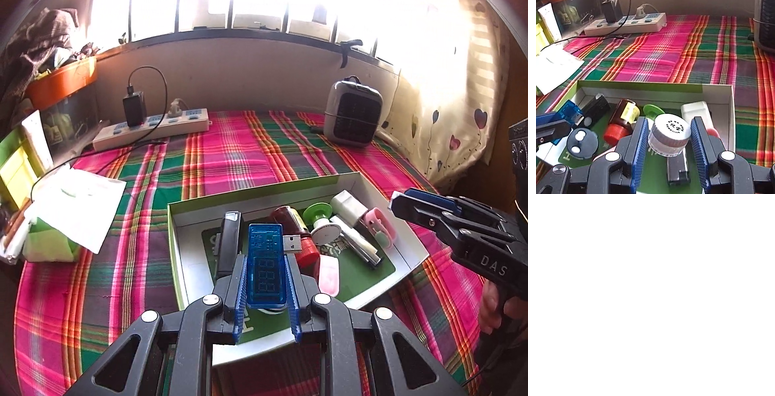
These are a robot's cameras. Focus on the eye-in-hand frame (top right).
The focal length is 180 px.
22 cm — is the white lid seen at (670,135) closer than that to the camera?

yes

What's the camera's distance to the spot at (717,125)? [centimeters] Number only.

20.8

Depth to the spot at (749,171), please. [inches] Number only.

2.6

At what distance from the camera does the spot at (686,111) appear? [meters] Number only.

0.208

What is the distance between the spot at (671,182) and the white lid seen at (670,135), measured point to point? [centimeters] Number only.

8.2

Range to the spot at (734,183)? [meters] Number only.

0.062

